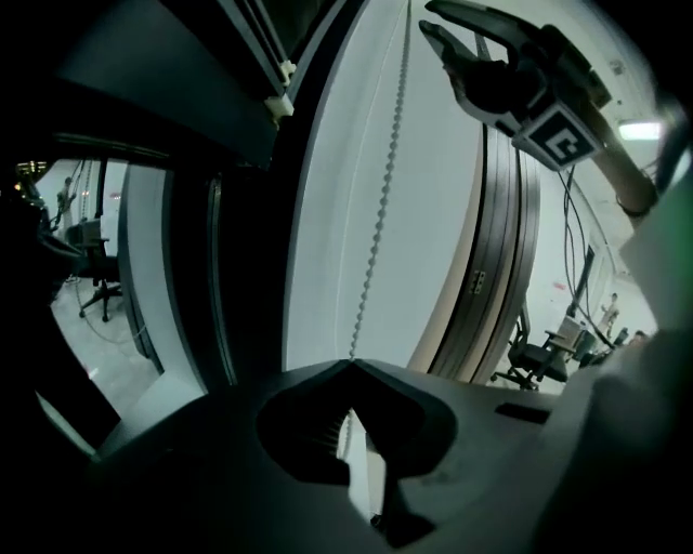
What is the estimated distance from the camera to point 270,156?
169 millimetres
